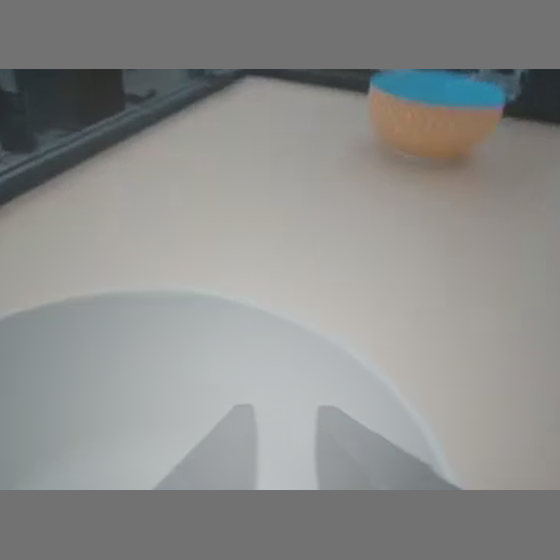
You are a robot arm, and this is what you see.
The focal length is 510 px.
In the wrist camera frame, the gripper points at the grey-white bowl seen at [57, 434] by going down.
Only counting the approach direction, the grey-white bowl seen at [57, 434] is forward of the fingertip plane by 8.0 cm.
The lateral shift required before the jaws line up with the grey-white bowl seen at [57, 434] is 8.6 cm to the left.
